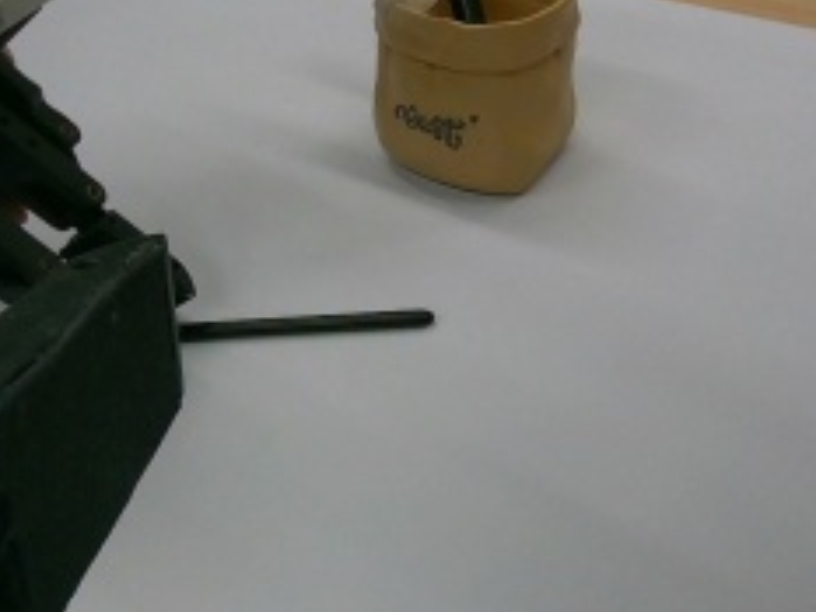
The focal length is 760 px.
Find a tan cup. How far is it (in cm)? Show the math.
Pixel: (478, 103)
Endpoints: (380, 62), (569, 75)
Span in pixels = √((569 - 380)² + (75 - 62)²) = 189 px
Actual span ≈ 7.3 cm
Distance = focal length · actual span / span in pixels = 760 · 7.3 / 189 = 29.4 cm
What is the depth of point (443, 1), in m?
0.318
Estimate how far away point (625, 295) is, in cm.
26.3
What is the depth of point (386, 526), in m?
0.206
